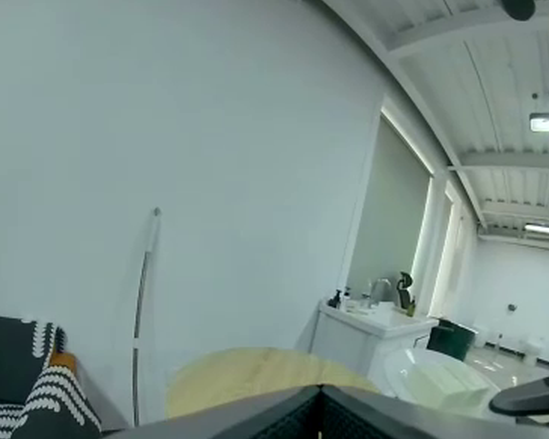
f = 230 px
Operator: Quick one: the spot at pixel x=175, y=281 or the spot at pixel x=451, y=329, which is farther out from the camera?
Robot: The spot at pixel x=451, y=329
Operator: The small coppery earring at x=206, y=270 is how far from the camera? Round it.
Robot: I can't find the small coppery earring in this picture.
